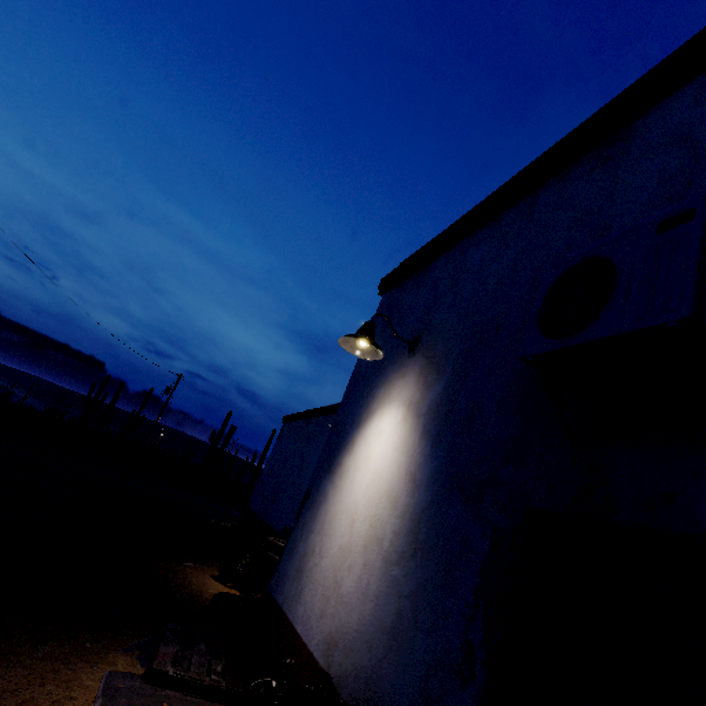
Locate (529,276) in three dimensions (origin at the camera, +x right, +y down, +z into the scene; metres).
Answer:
(1.27, -0.54, 3.12)

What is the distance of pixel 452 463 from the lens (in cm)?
291

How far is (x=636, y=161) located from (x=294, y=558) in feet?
15.0

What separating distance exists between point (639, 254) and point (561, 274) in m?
0.41

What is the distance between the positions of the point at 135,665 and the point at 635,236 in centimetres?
501

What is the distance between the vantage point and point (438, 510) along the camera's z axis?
281cm

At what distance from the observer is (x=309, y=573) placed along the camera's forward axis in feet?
13.6

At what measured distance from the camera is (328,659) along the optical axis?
315 cm

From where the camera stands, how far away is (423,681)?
2238 millimetres

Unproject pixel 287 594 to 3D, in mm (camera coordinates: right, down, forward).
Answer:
(-655, 2445, 4398)

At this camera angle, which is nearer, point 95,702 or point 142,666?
point 95,702

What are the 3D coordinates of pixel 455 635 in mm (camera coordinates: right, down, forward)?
(528, 1452, 2194)

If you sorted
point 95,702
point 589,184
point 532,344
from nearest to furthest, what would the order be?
1. point 532,344
2. point 589,184
3. point 95,702

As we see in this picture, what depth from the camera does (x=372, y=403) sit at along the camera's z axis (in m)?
4.72

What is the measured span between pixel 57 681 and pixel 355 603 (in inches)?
92.1

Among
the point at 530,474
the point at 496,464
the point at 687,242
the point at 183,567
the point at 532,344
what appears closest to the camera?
the point at 687,242

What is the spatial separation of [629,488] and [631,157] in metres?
2.11

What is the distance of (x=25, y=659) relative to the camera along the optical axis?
345 cm

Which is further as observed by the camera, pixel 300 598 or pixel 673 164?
pixel 300 598

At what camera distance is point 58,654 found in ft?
12.2

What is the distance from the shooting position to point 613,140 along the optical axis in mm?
2973

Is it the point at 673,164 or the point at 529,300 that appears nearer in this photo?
the point at 673,164

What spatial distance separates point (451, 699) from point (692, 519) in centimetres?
141
